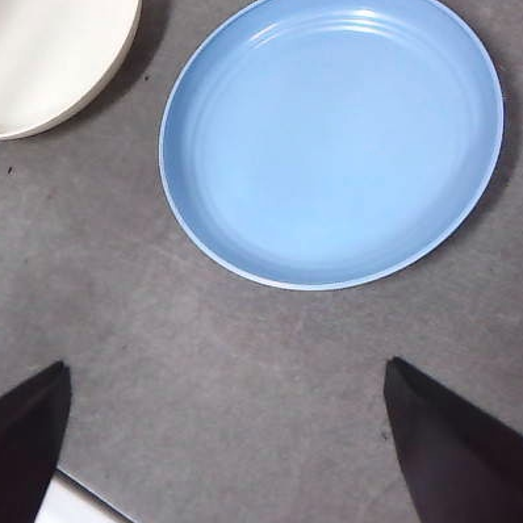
How much further along its pointing direction must the tool tip go to reach the level of the blue plate located at (x=331, y=126), in mm? 267 mm ahead.
My hand camera: how far up or down to the white plate located at (x=25, y=25) from my aim, in mm? Go 58 mm up.
To point the jaws dead-on at the blue plate located at (x=331, y=126), how much should they move horizontally and vertically in the gripper frame, in mm? You'd go 65 mm to the right and 2 mm up.
Horizontally speaking, is the white plate located at (x=25, y=25) right of the tool tip? no
Ignoring left-right and up-down, how far ahead of the fingers along the tool axis is the white plate located at (x=25, y=25), in mm? Roughly 399 mm ahead of the tips.
